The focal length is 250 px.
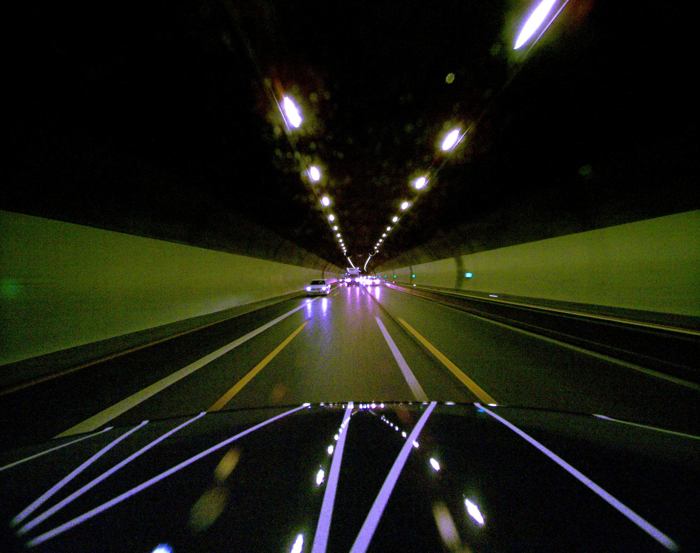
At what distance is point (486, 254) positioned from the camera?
59.0 ft

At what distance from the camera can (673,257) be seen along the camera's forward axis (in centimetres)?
754

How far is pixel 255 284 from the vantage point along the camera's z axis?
17165 millimetres

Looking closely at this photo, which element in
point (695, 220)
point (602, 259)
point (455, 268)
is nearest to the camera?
point (695, 220)

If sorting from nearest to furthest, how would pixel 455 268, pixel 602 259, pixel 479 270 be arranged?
1. pixel 602 259
2. pixel 479 270
3. pixel 455 268

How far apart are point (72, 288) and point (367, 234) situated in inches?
1358

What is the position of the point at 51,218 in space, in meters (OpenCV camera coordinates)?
(-6.61, -1.34, 5.42)

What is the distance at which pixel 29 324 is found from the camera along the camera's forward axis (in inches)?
206

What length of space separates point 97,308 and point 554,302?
57.1 ft

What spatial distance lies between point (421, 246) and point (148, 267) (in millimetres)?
27613

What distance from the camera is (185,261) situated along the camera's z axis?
32.9 ft

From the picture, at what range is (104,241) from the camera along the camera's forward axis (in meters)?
6.70

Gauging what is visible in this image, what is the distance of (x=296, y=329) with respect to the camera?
26.4 feet

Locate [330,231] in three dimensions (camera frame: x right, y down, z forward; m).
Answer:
(-2.45, -5.64, 29.12)

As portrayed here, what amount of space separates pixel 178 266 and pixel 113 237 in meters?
2.83

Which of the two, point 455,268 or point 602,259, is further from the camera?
point 455,268

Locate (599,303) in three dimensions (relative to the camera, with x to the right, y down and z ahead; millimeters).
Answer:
(9757, 969, 9650)

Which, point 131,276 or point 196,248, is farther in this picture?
point 196,248

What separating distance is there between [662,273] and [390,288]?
23812 millimetres

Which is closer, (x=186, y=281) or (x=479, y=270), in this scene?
(x=186, y=281)

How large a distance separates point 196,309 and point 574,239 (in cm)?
1668

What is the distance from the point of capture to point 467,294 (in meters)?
17.9

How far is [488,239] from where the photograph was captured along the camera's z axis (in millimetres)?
16943
